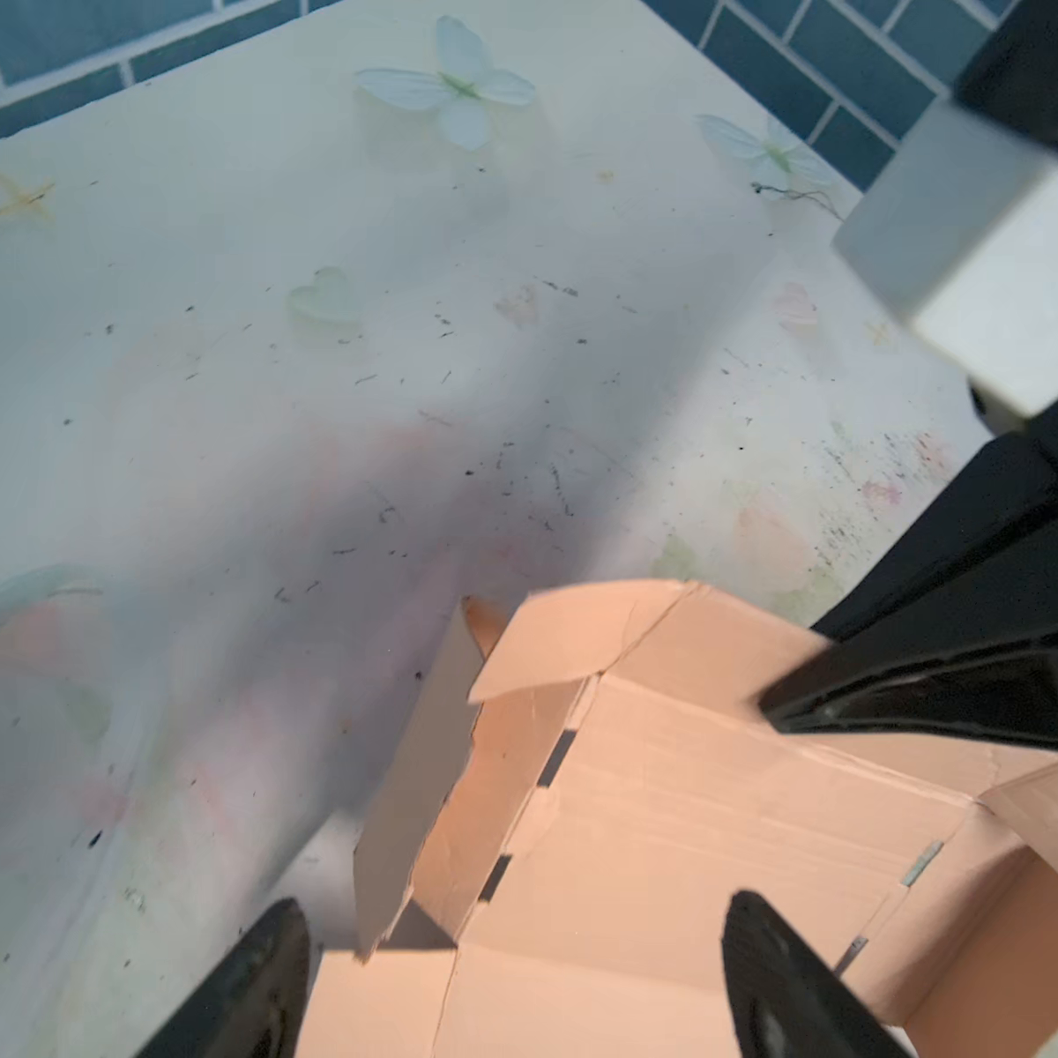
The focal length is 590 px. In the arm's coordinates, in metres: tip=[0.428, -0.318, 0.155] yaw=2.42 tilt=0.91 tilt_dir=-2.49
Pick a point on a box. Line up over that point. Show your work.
Box: at (597, 791)
Where the gripper would land: (408, 888)
Offset right in the image ~ 0.044 m
Offset up in the image ~ 0.026 m
Image right, in the arm's axes = (cos(yaw), sin(yaw)) = (cos(2.42), sin(2.42)) = (-0.751, 0.661)
Image up, in the arm's axes = (-sin(yaw), cos(yaw)) = (-0.661, -0.751)
Move = offset right * image right + offset up * image up = 0.044 * (-0.751, 0.661) + 0.026 * (-0.661, -0.751) = (-0.050, 0.010) m
New position = tip + move = (0.428, -0.318) + (-0.050, 0.010) = (0.378, -0.308) m
Distance to move = sqrt((-0.050)**2 + 0.010**2) = 0.051 m
Lined up before moving (within 0.02 m)? 0.051 >= 0.02, so no
